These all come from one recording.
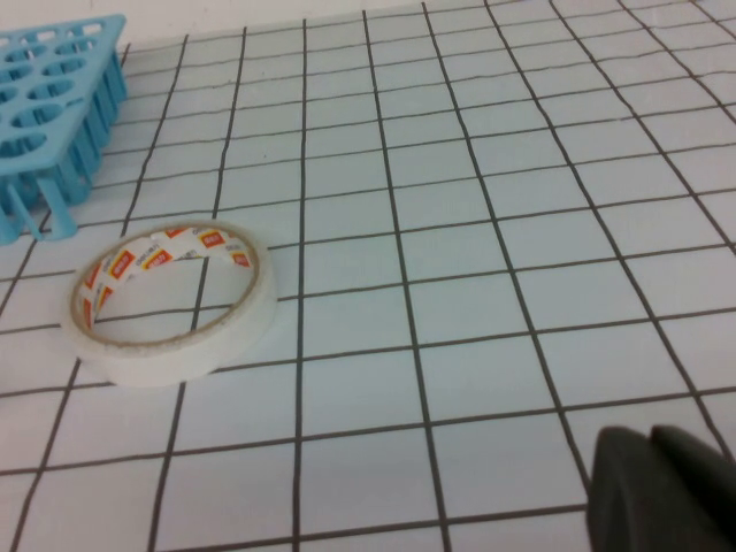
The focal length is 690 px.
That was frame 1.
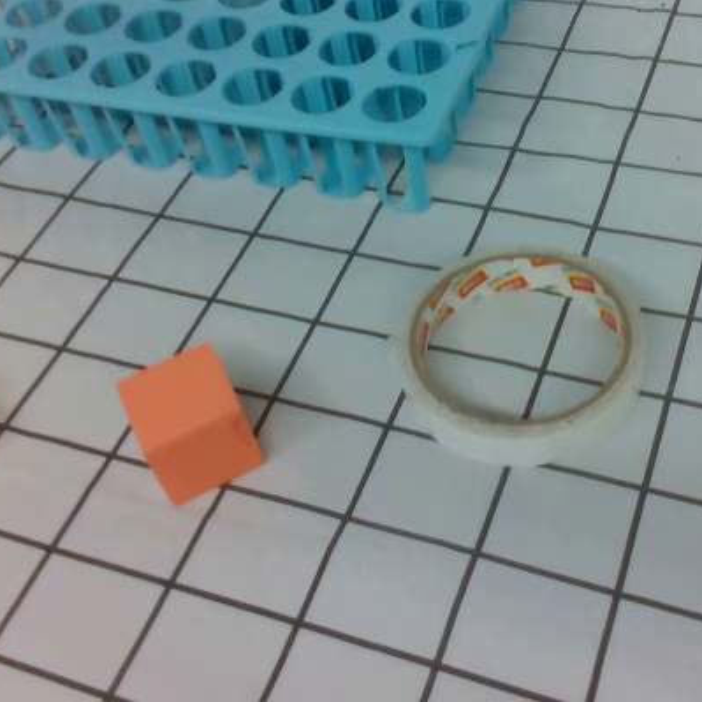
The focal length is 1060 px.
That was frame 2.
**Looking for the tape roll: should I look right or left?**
Right

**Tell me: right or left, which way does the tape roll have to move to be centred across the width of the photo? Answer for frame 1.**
Right

